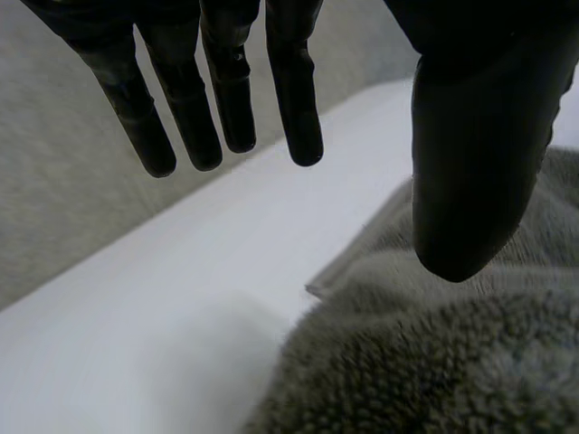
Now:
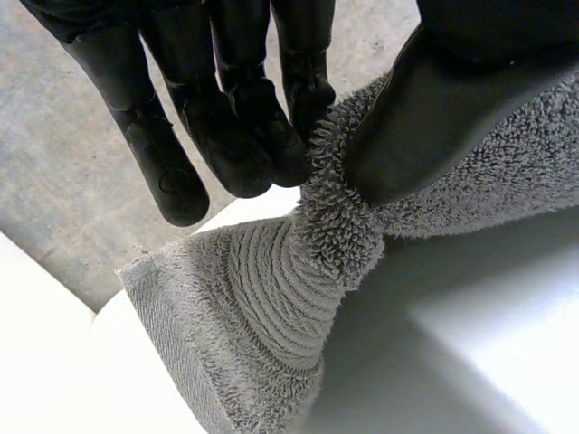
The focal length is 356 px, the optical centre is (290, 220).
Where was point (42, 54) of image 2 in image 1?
out of view
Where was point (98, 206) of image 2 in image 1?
out of view
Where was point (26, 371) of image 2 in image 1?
out of view
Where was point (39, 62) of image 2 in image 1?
out of view
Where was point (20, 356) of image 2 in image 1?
out of view
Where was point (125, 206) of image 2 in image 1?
out of view
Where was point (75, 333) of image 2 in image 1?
out of view
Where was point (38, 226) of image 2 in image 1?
out of view
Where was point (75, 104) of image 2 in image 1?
out of view
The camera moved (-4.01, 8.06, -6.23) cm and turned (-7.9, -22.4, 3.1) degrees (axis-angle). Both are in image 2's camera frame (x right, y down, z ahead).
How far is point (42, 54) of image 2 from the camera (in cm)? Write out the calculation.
In image 1: out of view, so can't triangulate
Depth by eye ≈ 56.8 cm
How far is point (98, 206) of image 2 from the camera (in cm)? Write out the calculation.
In image 1: out of view, so can't triangulate
Depth by eye ≈ 64.3 cm
